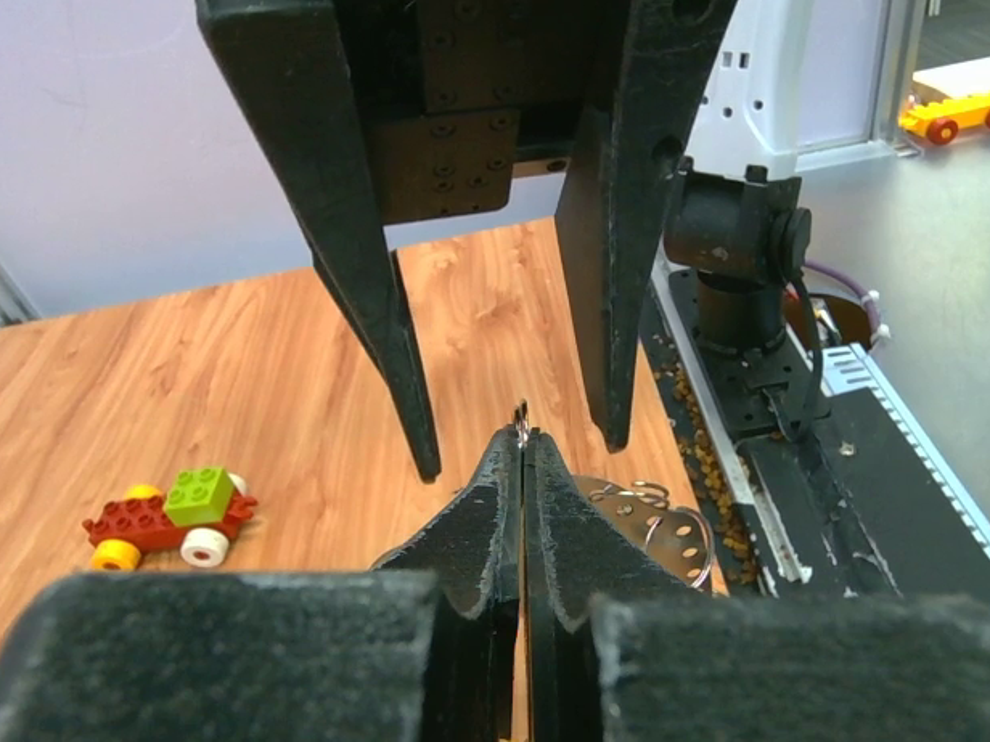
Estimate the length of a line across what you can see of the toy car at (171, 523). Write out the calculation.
Actual size ≈ 11.0 cm
Endpoints: (90, 538), (253, 509)
Size in the image = √((253 - 90)² + (538 - 509)²) = 166 px
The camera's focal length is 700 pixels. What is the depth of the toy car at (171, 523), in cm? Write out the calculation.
Depth = focal length × actual size / size in the image = 700 × 11.0 / 166 = 46.4 cm
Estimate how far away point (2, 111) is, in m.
0.687
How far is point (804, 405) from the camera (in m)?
0.468
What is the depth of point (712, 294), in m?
0.494
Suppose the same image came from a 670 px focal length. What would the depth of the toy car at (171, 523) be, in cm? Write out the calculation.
Depth = focal length × actual size / size in the image = 670 × 11.0 / 166 = 44.4 cm
